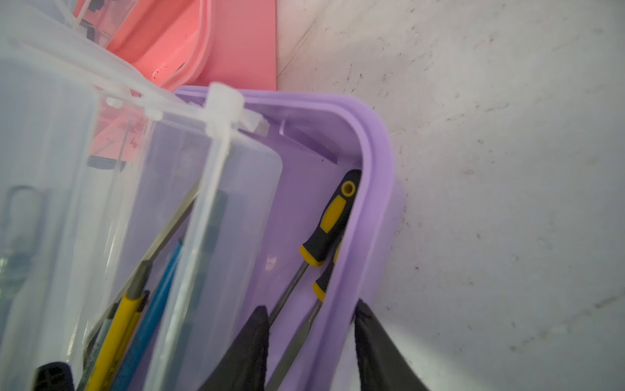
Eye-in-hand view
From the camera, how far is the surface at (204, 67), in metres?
0.122 m or so.

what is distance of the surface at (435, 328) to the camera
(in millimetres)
Around 108 mm.

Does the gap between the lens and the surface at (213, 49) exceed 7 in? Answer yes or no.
no

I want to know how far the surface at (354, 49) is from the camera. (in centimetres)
Maybe 15.2 cm.

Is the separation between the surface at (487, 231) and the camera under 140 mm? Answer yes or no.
yes

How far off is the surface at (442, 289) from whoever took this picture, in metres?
It's roughly 0.108 m from the lens.

